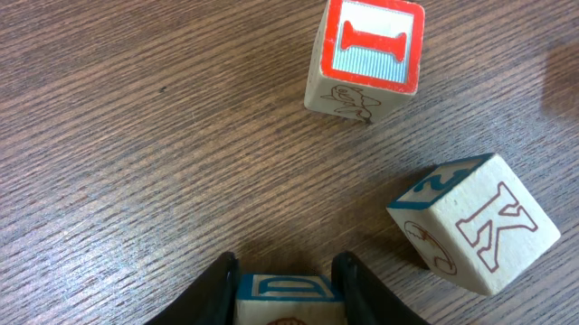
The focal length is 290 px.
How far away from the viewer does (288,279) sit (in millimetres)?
95

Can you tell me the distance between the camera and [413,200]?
9.5 centimetres

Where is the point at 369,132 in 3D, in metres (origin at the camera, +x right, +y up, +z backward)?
(0.031, 0.012, -0.115)

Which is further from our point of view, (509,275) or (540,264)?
(540,264)

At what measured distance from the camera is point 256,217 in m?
0.107

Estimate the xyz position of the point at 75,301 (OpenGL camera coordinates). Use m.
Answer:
(-0.074, -0.048, -0.100)

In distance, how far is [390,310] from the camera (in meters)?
0.059

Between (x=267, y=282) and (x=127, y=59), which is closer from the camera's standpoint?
(x=267, y=282)

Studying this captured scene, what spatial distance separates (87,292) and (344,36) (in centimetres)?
11.9

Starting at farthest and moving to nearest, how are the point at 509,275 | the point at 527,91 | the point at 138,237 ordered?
the point at 527,91
the point at 138,237
the point at 509,275

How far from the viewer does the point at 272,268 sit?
0.105 meters

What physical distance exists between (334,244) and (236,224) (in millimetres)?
37

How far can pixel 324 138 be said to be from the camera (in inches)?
4.43

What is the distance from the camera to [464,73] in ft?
0.412

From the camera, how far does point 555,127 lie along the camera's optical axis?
0.413 ft

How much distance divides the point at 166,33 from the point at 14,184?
0.254 feet

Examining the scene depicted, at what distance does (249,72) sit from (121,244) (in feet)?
0.259
